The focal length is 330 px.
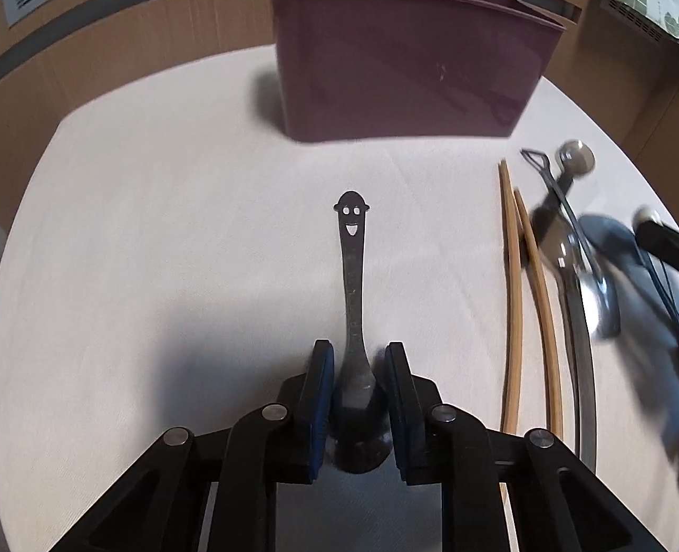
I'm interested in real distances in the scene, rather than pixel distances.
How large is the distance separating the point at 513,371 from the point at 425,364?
0.042 meters

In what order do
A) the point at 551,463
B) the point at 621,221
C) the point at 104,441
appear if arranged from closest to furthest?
the point at 551,463, the point at 104,441, the point at 621,221

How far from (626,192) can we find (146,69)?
492 mm

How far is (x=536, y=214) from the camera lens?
17.1cm

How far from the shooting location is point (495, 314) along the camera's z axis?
14.0 cm

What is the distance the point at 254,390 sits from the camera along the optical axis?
0.398ft

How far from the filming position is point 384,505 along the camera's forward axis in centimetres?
10.0

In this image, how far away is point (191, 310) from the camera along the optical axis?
13.7cm

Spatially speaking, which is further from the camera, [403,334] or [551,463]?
[403,334]

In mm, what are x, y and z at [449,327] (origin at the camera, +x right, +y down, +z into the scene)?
(49, 23, 137)

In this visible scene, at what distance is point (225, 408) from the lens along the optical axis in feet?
0.383

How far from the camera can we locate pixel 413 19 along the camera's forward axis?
125mm

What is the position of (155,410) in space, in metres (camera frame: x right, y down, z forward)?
(-0.078, 0.057, 0.113)

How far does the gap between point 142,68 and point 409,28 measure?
290mm

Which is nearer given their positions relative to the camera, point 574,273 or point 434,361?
point 434,361

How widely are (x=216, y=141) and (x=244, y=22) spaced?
0.571ft

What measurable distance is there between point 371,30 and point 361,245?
11.3cm

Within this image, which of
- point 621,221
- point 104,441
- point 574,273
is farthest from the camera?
point 621,221

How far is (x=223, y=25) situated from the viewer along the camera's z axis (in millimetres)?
241

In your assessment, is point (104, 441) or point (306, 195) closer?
point (104, 441)

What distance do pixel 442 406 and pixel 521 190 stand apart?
167 mm

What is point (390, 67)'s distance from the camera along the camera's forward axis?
0.153 meters

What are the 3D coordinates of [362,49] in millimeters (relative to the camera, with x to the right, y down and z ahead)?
(11, -119, 141)
